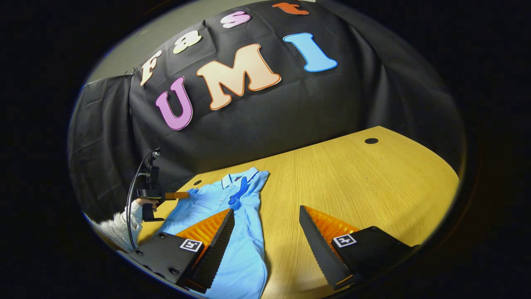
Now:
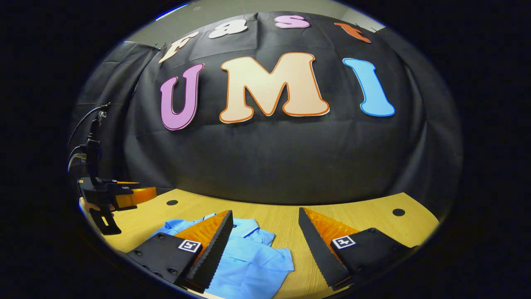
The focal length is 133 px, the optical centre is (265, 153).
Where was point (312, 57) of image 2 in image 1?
[258, 45]
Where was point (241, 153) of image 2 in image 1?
[233, 126]
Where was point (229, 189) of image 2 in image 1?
[235, 155]
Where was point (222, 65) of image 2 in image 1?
[197, 73]
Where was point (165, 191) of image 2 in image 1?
[189, 179]
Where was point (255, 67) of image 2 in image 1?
[221, 67]
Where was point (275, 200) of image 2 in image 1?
[269, 152]
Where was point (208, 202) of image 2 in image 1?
[223, 172]
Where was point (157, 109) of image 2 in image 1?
[161, 120]
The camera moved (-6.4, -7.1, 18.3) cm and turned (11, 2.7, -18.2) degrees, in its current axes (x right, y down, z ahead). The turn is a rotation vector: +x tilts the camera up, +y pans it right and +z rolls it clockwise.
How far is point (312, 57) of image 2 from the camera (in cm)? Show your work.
Same point in image 1: (258, 45)
Lens distortion: too large to triangulate
Estimated depth ≈ 35.1 cm
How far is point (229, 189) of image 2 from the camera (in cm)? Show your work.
Same point in image 1: (235, 155)
Lens distortion: too large to triangulate
Estimated depth ≈ 47.1 cm
